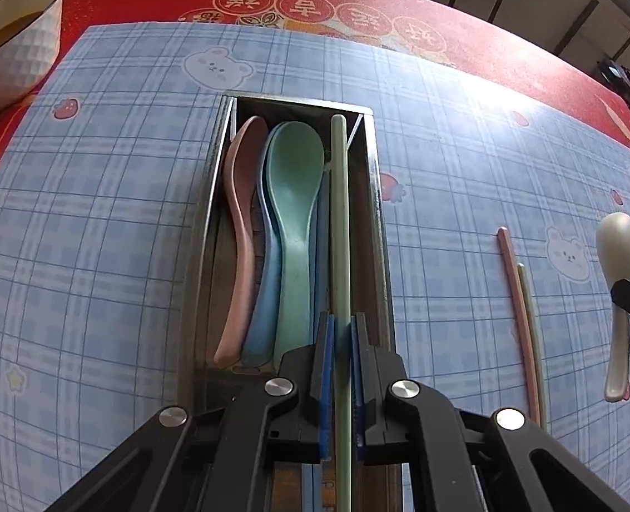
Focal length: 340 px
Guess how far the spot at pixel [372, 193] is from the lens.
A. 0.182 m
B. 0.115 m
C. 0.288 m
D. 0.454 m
A
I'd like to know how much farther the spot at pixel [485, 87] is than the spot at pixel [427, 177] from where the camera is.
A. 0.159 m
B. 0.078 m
B
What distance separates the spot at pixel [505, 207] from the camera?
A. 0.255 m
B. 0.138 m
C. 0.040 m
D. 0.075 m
A
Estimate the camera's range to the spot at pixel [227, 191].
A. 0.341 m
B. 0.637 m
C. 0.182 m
C
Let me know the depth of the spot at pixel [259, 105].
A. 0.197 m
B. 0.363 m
A
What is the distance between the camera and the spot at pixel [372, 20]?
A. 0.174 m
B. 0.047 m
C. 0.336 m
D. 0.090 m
C
